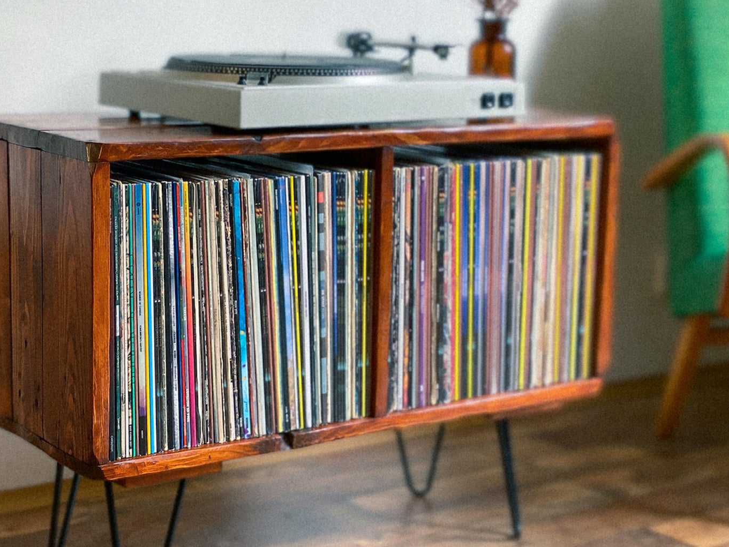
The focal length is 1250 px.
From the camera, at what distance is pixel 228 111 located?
1.45m

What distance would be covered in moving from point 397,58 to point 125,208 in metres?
0.93

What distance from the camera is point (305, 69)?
152cm

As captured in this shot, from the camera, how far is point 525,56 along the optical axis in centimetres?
236

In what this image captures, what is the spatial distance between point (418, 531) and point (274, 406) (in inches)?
17.9

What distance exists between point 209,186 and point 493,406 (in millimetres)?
544

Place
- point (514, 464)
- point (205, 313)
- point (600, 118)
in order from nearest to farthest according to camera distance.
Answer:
point (205, 313) < point (600, 118) < point (514, 464)

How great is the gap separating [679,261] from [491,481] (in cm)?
51

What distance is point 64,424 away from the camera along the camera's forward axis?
4.73 ft

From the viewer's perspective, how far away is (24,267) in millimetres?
1501

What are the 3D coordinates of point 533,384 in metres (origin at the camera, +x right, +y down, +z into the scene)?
(0.24, 0.16, 1.77)

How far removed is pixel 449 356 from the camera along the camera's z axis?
5.52ft

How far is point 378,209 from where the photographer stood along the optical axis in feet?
5.15

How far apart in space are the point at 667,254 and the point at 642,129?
1.17ft

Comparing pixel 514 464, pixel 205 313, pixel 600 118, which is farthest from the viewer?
pixel 514 464

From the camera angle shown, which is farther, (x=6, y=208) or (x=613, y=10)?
(x=613, y=10)

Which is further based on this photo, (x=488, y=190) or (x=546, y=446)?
(x=546, y=446)

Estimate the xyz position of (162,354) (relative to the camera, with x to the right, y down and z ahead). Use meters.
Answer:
(-0.23, 0.09, 1.43)

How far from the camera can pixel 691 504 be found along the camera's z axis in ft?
6.60

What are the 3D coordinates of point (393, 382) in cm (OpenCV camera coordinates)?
(4, 14, 164)

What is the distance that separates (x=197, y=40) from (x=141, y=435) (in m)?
0.80

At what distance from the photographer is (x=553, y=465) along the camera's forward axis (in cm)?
219

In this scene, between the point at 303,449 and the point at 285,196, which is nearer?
the point at 285,196
